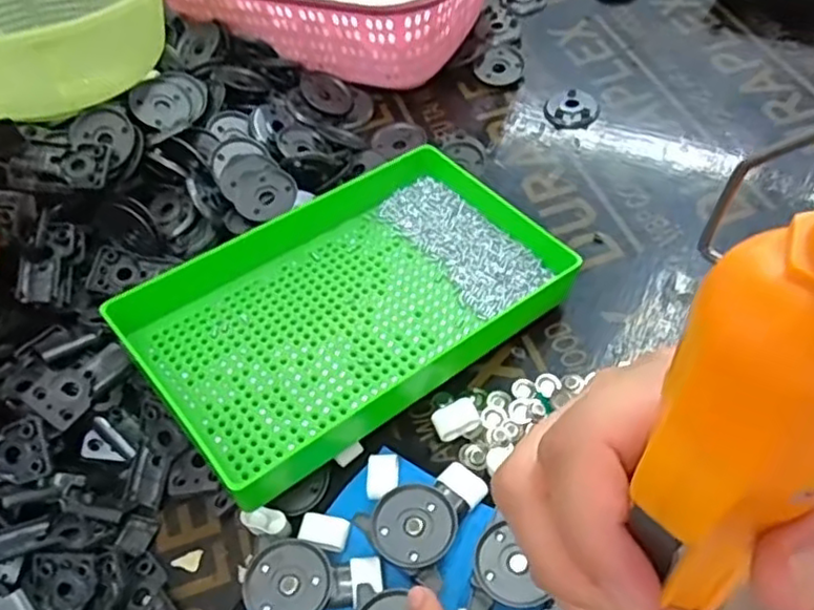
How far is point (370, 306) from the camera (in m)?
0.407
